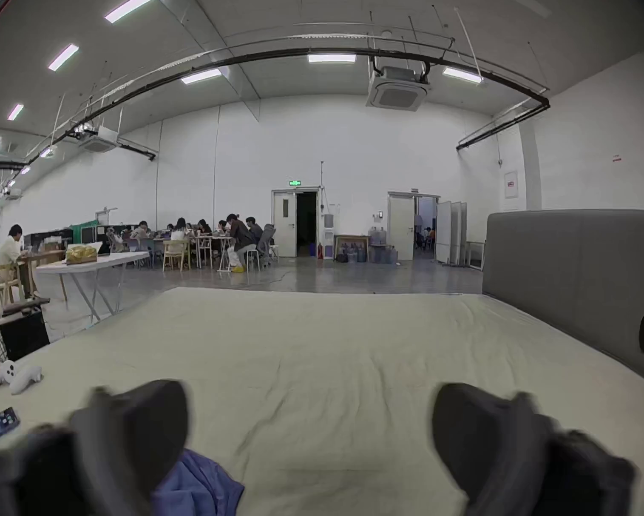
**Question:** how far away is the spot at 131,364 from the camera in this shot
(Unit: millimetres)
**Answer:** Somewhere near 486 millimetres.

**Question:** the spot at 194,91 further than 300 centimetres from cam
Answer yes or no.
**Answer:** Yes.

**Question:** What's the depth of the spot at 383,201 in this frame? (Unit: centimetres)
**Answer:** It's roughly 723.2 centimetres from the lens.

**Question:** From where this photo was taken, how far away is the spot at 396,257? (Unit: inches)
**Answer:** Maybe 258.2 inches.

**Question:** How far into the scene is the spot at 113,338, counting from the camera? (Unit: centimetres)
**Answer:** Around 60.5 centimetres.

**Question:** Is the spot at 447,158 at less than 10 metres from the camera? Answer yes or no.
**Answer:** Yes.

